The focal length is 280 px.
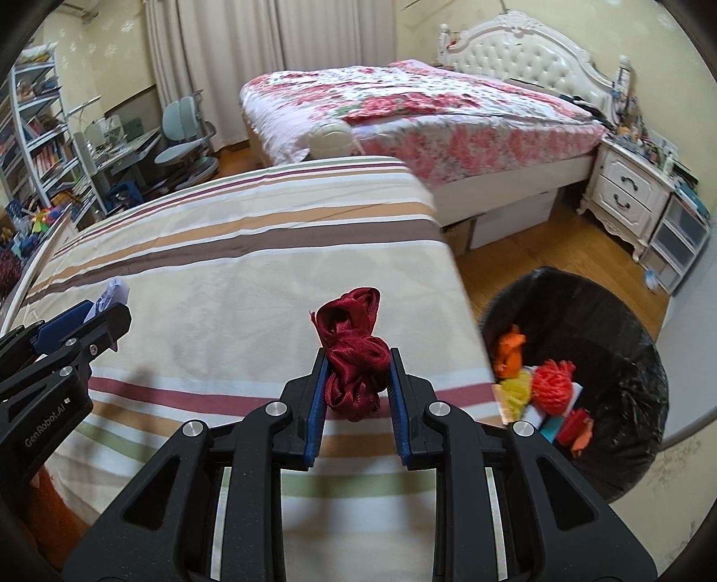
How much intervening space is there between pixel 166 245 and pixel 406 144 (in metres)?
0.558

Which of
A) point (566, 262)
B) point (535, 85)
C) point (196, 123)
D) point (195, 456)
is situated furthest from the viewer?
point (196, 123)

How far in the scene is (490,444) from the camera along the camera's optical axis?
62 millimetres

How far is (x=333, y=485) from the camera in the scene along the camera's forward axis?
0.106m

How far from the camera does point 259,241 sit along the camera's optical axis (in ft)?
0.763

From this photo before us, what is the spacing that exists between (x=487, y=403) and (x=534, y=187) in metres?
1.201

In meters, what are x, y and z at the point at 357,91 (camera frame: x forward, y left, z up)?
(0.732, 0.008, 0.644)

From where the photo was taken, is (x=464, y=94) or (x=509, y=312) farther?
(x=464, y=94)

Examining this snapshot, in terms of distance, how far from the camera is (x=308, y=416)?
7.3 centimetres

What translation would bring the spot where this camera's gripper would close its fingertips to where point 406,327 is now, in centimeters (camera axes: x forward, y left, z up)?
(3.7, -2.8, 1.3)

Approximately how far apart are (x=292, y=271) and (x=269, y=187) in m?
0.162

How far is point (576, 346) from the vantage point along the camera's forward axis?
0.274m

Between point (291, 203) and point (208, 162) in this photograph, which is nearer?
point (291, 203)

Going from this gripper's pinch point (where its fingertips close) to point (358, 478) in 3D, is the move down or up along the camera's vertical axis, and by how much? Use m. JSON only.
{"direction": "down", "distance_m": 0.053}

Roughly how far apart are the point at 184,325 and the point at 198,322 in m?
0.013

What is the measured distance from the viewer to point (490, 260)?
108.7 cm

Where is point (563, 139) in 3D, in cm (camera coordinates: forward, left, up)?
(82.1, -88.7, 65.3)

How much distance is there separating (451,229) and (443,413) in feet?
3.162

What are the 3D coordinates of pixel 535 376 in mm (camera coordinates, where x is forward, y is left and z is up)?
(277, -216, -107)

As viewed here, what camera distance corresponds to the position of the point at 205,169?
194.6 centimetres

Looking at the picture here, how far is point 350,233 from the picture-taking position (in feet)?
0.754

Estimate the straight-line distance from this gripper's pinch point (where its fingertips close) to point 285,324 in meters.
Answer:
0.066

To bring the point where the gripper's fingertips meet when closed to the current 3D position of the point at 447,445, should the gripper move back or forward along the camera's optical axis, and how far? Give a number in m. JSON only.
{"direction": "back", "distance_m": 0.070}

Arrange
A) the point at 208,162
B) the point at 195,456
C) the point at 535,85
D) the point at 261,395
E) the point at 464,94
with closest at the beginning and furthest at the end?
the point at 195,456 < the point at 261,395 < the point at 464,94 < the point at 535,85 < the point at 208,162

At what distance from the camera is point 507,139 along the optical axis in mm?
708

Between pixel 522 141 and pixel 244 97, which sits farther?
pixel 244 97

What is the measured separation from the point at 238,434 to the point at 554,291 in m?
0.357
